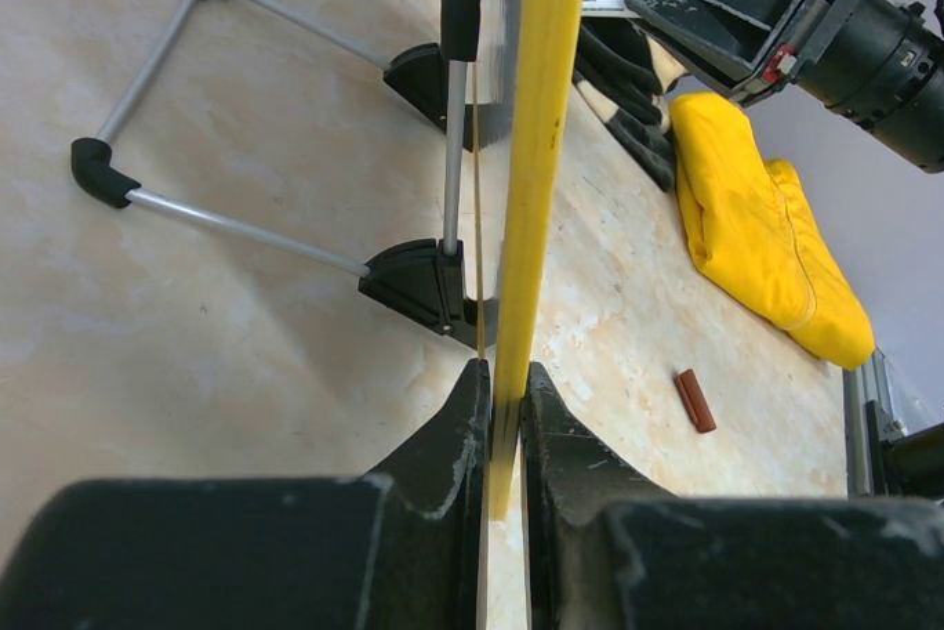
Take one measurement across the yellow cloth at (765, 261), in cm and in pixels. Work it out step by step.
Actual size ~ 29.5 cm
Edge pixels: (684, 95), (811, 353)
Size in pixels = sqrt((811 - 684)**2 + (353 - 95)**2) = 288 px
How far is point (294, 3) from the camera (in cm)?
32.2
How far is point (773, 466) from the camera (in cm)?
42.5
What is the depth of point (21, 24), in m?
0.20
